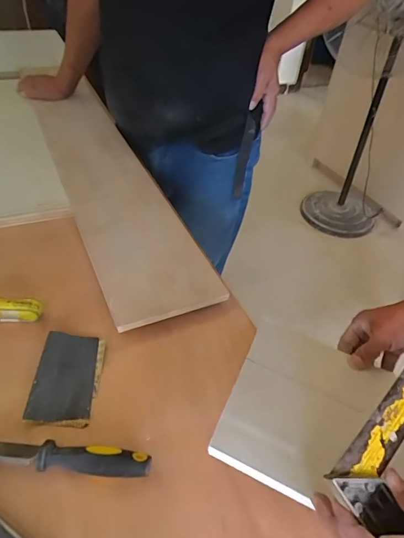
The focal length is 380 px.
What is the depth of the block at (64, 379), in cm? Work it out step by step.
Opposite edges: (77, 335), (54, 426)
True size ≈ 11.8 cm
Size in pixels = √((77 - 54)² + (426 - 335)²) = 94 px
Depth = focal length · true size / size in pixels = 380 · 11.8 / 94 = 47.7 cm
